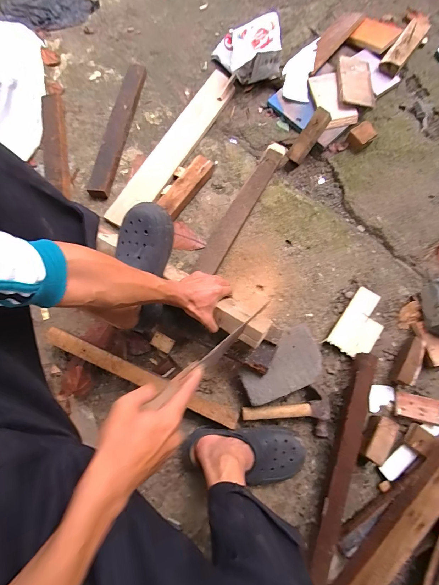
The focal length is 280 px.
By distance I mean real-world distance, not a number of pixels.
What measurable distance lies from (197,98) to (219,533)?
44.61 inches

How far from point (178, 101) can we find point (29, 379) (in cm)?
97.8

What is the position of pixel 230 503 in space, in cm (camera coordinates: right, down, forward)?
(1.8, 33.9, 45.7)

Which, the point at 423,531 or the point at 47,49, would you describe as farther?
the point at 47,49

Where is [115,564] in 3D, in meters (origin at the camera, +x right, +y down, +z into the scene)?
(-0.117, 0.305, 0.317)

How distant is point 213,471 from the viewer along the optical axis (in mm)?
536

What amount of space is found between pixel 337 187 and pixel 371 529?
0.877m

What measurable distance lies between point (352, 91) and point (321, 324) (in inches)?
29.10

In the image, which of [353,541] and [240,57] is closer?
[353,541]

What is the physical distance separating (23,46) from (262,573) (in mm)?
1528

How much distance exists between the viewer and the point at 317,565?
0.567m

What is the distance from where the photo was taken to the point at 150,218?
0.544 m

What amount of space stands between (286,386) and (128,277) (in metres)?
0.432

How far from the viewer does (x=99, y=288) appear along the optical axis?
1.236ft

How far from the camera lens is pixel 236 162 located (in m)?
0.897

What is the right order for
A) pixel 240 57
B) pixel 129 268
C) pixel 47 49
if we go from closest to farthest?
pixel 129 268 < pixel 240 57 < pixel 47 49

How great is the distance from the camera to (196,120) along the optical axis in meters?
0.925

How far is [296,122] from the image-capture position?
2.943ft

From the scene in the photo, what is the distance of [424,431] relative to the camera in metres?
0.643

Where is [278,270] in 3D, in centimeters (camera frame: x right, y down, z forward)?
(16.6, -6.1, 79.4)

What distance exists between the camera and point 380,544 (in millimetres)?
547

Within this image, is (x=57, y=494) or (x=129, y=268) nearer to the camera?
(x=57, y=494)

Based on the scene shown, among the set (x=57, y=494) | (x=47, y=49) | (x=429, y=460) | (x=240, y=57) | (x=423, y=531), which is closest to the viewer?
(x=57, y=494)
